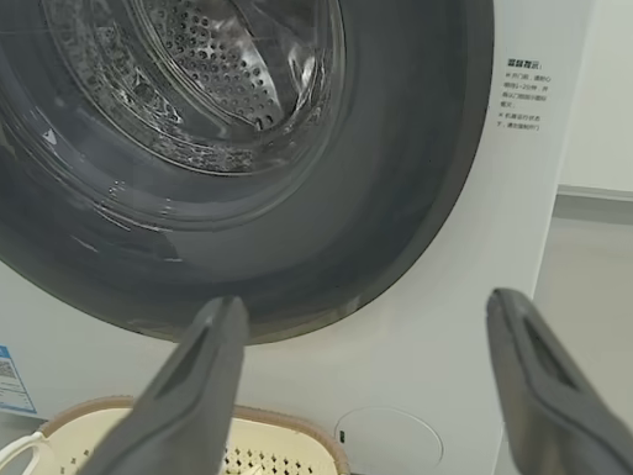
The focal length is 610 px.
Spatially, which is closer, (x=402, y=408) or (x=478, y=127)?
(x=478, y=127)

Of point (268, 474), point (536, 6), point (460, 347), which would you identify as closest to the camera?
point (536, 6)

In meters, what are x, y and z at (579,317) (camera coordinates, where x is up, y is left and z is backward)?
(-0.120, -0.390, -0.883)

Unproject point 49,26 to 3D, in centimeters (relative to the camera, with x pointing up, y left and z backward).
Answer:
(16.5, 20.7, -49.3)

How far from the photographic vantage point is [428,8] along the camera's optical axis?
34.0 cm

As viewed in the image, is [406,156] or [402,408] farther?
[402,408]

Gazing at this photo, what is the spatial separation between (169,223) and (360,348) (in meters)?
0.19

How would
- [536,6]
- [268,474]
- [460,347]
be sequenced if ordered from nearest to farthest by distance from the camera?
[536,6], [460,347], [268,474]

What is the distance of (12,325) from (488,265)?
0.47m

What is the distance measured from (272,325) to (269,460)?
159 millimetres

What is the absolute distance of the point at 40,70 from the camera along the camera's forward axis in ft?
1.66

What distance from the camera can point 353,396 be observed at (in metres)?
0.57

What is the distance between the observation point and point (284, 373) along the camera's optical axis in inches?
22.60

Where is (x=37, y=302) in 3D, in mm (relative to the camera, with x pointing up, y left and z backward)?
(-62, 265, -607)

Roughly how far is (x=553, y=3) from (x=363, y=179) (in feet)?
0.53

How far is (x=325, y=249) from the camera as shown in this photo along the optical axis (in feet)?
1.48

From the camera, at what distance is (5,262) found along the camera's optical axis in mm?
545

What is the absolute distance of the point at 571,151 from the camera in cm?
104.0

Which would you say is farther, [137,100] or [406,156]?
[137,100]

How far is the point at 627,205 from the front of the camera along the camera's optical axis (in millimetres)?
1176

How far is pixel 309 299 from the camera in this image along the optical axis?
0.47 meters

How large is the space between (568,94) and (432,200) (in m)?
0.11

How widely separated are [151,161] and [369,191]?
22.1 centimetres
